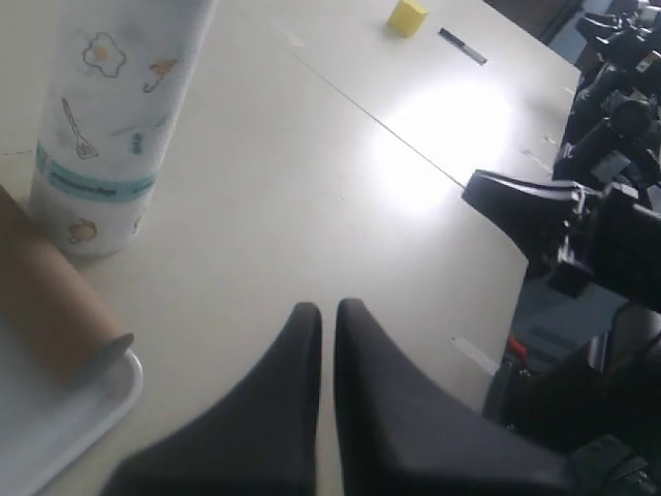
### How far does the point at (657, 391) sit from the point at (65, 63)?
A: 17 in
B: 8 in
A: 17 in

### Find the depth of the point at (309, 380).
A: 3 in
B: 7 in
A: 3 in

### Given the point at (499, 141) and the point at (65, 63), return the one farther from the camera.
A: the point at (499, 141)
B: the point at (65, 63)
A: the point at (499, 141)

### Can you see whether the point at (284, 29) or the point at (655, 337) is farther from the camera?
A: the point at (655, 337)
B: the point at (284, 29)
B: the point at (284, 29)

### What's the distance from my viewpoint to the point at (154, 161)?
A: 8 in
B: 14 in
B: 14 in

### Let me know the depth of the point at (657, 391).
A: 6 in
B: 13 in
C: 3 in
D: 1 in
B: 13 in

